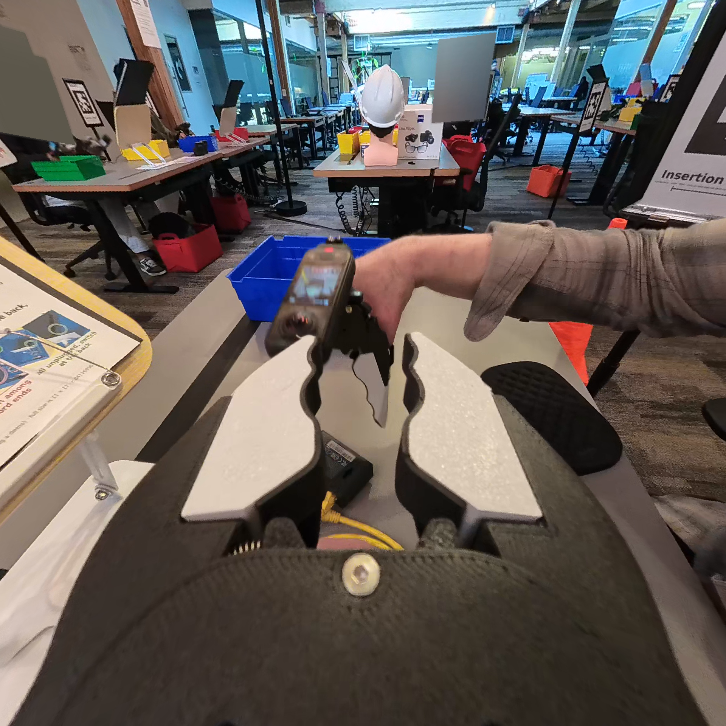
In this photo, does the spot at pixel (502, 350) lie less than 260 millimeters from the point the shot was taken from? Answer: No
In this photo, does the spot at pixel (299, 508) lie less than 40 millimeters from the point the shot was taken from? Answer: No
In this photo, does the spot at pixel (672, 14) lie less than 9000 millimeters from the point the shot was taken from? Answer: Yes
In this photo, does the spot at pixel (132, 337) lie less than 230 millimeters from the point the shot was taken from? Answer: No
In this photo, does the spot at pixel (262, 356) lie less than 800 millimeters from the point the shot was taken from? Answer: Yes
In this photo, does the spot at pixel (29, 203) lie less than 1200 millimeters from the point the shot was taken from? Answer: No
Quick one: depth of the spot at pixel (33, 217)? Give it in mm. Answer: 2227 millimeters
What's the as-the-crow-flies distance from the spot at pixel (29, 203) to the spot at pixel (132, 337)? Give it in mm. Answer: 3045 millimeters
